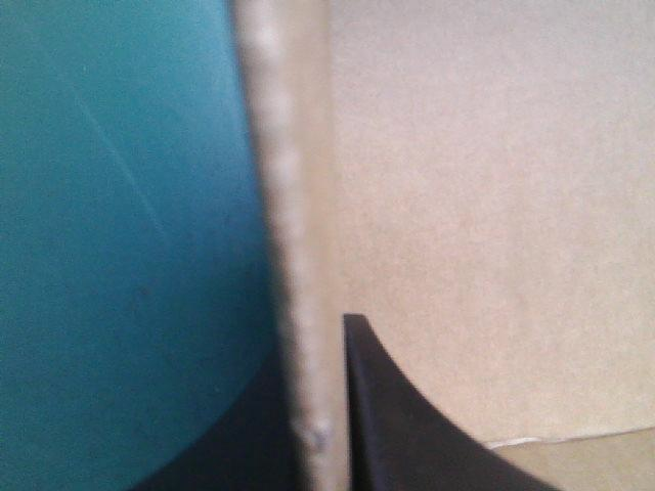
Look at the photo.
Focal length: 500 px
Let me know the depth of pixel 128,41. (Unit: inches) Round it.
7 inches
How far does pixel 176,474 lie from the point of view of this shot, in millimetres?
61 millimetres
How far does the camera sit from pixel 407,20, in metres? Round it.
0.17 metres
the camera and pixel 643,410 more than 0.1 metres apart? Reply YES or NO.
YES
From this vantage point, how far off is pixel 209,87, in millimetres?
171 millimetres
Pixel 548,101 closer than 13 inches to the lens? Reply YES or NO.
YES
